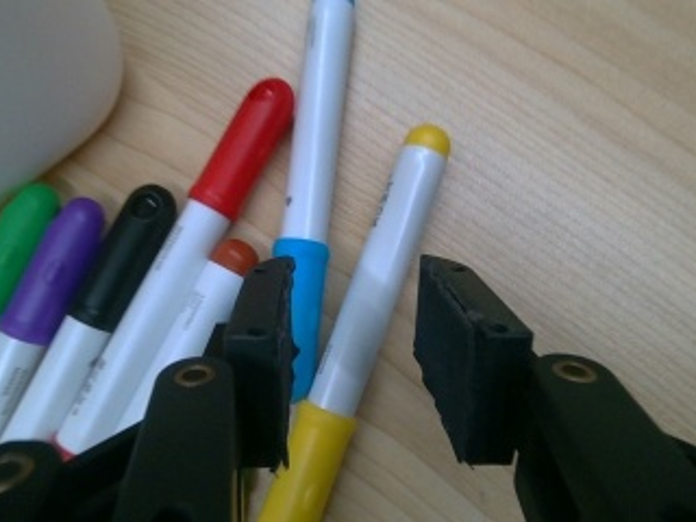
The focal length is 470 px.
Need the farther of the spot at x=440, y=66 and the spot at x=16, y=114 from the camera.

the spot at x=440, y=66

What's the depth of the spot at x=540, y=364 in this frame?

7.3 cm

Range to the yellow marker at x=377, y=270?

13.7 cm

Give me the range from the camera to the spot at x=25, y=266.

13.9 cm

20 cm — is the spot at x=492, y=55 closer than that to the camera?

yes

